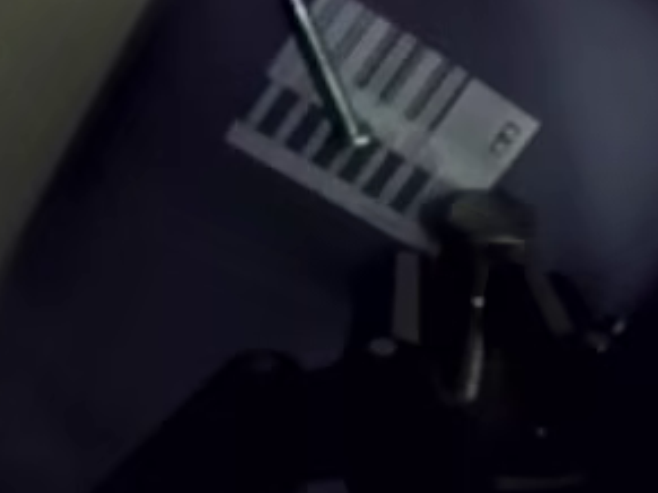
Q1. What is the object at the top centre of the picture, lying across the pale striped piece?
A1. A thin, shiny metallic rod.

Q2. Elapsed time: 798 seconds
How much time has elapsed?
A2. 798 seconds

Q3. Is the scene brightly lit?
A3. No, it is very dark.

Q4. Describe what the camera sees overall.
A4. The view is dim and blurry, with a pale, striped, tag-like piece tilted near the top and a thin shiny rod over it. Below it are dark, hard-to-identify shapes with a few small glints. The background is mostly dark blue, with a dull olive area at the upper left.

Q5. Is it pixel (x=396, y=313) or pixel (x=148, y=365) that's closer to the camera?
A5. Looks like pixel (x=396, y=313).

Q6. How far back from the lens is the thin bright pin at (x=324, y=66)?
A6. Close to 15.2 centimetres.

